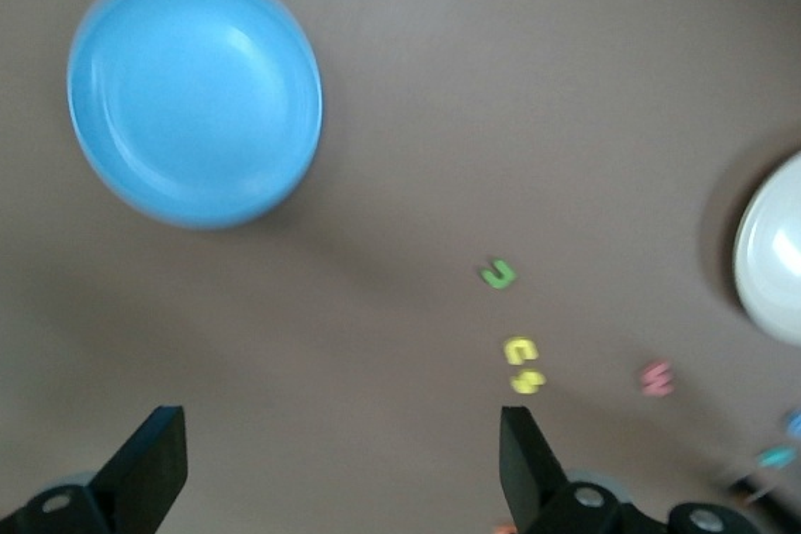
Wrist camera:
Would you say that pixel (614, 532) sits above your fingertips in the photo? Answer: no
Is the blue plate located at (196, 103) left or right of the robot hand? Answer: left
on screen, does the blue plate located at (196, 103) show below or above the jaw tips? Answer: above
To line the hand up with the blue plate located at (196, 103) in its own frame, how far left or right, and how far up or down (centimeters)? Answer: left 14 cm / up 13 cm
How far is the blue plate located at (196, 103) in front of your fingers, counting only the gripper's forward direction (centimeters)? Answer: 30 cm
